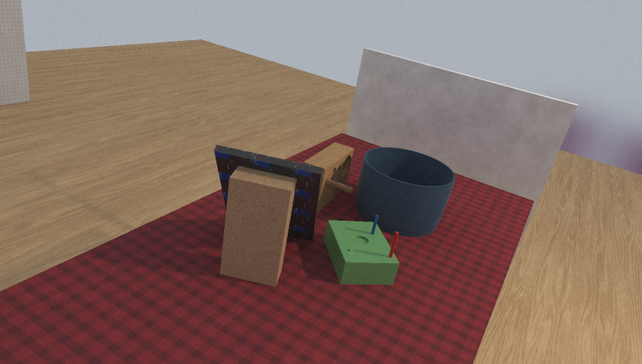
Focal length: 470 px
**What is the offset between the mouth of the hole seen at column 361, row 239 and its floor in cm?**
0.5 cm

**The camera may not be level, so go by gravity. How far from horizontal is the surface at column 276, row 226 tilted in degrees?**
90°

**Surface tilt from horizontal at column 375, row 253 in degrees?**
0°

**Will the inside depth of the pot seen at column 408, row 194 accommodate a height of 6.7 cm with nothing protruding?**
Yes

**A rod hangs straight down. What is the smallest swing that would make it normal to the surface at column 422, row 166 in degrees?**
89°

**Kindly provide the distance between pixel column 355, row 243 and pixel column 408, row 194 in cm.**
17.6 cm

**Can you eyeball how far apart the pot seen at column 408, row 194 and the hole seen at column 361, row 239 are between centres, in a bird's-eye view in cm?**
24.1 cm

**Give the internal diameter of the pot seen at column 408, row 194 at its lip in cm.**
19.9 cm

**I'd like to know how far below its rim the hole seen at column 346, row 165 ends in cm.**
1.0 cm

